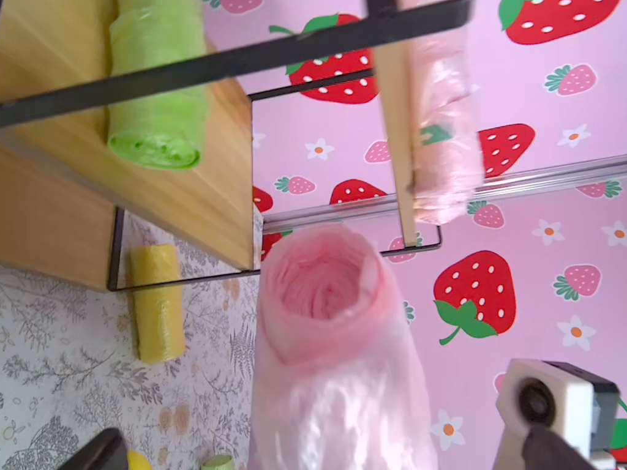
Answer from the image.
Which one is more in the foreground, point (20,284) or point (120,372)? Return JSON. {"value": "point (20,284)"}
Which one is more in the foreground, point (471,459) or point (117,19)? Return JSON. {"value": "point (117,19)"}
Which one is more in the foreground, point (133,330) or point (19,390)? Return JSON. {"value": "point (19,390)"}
What's the distance from my viewpoint to point (197,317), in centimetres? Return JSON. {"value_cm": 64.7}
Judging from the image, how far is point (117,19) from point (19,390), in centimetres? Return JSON. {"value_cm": 29.4}
Point (197,317) from point (133,330), distance, in centimetres? Return JSON. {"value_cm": 14.5}
